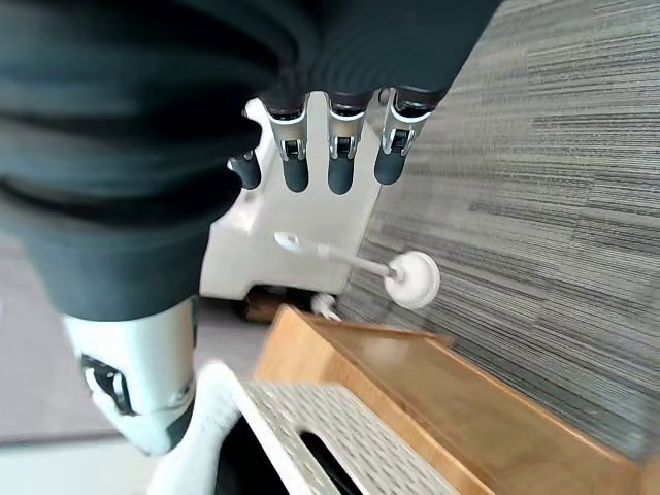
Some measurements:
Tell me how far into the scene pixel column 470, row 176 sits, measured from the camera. 0.757m
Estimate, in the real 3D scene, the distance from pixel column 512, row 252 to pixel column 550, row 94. 0.331m
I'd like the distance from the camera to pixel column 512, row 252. 0.662m
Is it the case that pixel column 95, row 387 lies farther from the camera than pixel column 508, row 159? no
